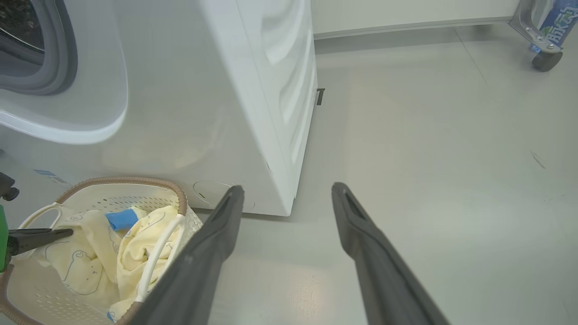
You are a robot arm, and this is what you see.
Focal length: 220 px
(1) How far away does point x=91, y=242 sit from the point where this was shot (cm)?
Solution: I'd estimate 35.7 cm.
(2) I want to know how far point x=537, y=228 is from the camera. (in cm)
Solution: Around 32.3 cm.
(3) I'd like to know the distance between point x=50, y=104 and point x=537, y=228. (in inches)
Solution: It comes to 28.9 in.
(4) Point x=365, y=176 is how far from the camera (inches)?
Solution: 17.5 in, roughly.
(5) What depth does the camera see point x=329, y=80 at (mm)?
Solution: Point x=329, y=80 sits about 688 mm away.
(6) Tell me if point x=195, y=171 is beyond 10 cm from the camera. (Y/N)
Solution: Y.
